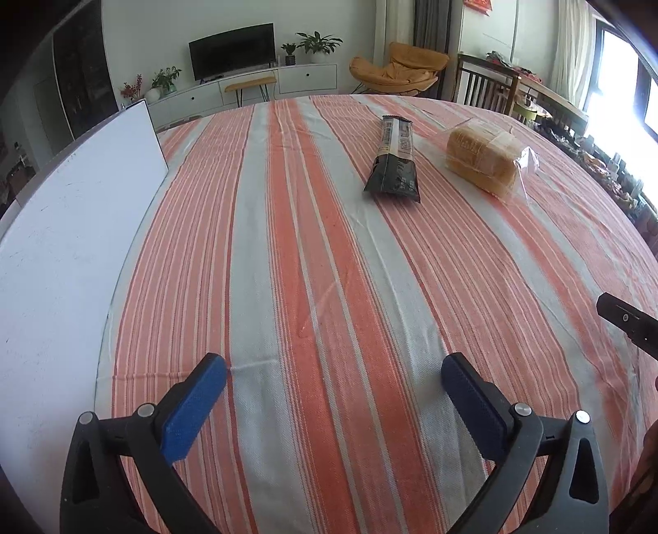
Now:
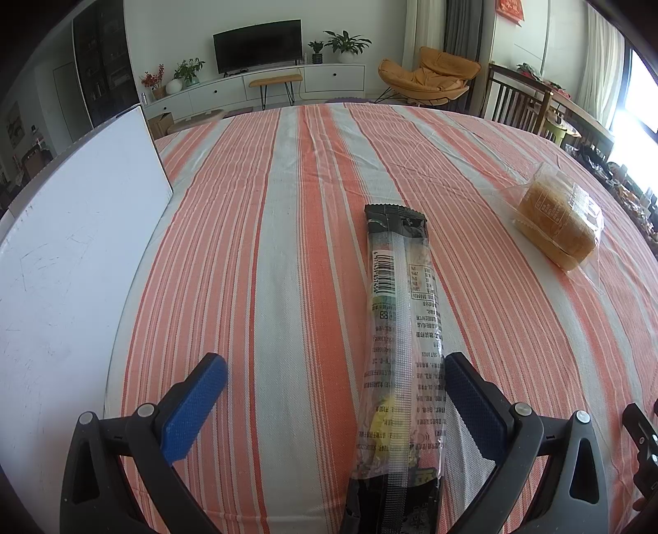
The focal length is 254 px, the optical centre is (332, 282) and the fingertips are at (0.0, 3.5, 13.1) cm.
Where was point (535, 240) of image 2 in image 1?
[464, 174]
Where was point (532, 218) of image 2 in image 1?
[456, 156]
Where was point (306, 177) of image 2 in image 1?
[273, 149]
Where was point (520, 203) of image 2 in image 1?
[447, 147]
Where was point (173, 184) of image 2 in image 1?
[168, 163]
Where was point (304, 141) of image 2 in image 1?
[273, 126]
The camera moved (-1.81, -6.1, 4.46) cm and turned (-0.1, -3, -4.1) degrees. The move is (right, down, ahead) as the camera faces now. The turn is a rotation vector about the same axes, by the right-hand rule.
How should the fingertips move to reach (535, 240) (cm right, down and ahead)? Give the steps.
Match in image 1: (464, 174)
Lens distortion: too large to triangulate
Estimated depth ~ 15.5 cm
Right of the camera ~ 16.5 cm
Down from the camera ~ -3.5 cm
From the fingertips = (right, down, depth) - fingertips = (16.5, -3.5, 15.5) - (0.0, 3.5, 13.1) = (16.5, -7.0, 2.4) cm
Between the fingers? no
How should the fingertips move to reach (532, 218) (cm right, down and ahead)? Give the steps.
Match in image 1: (456, 156)
Lens distortion: too large to triangulate
Estimated depth ~ 14.5 cm
Right of the camera ~ 15.4 cm
Down from the camera ~ -4.9 cm
From the fingertips = (right, down, depth) - fingertips = (15.4, -4.9, 14.5) - (0.0, 3.5, 13.1) = (15.4, -8.4, 1.4) cm
Between the fingers? no
